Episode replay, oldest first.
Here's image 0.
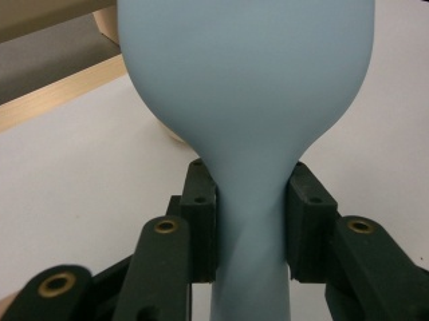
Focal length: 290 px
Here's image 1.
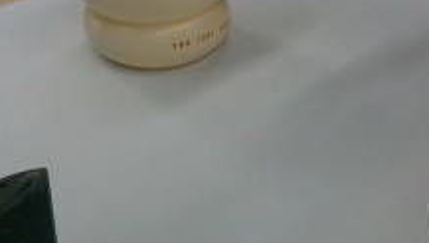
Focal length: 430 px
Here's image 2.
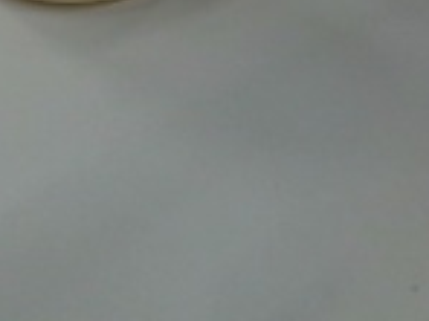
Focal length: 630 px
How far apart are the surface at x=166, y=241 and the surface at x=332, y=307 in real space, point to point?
5.3 centimeters
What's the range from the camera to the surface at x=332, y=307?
18.7 centimeters
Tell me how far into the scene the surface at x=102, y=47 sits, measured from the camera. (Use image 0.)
185.4 centimeters
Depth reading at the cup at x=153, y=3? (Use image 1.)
25.8 centimeters
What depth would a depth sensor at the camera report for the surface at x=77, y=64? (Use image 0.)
174.3 centimeters
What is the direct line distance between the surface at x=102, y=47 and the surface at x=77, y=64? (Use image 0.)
21.4 centimeters
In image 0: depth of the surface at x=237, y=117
7.0 centimeters
